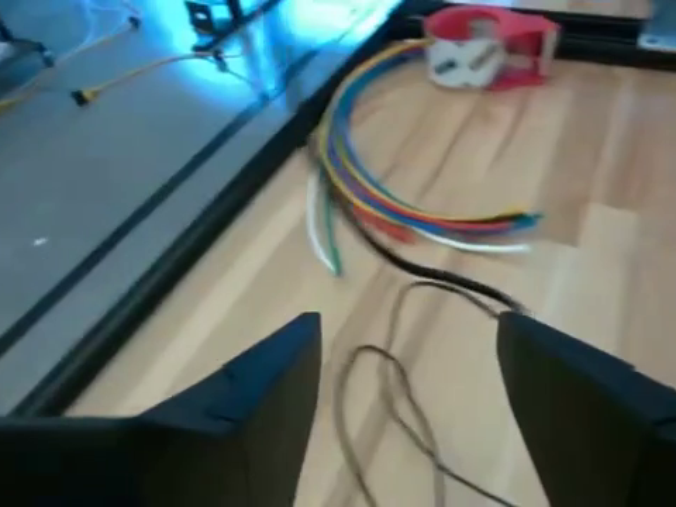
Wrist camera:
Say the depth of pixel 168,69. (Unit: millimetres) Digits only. 2547
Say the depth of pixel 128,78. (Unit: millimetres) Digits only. 2535
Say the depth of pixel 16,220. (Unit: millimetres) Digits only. 1839
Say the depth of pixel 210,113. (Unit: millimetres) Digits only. 2163
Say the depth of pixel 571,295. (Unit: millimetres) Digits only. 308
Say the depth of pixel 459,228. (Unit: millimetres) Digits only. 351
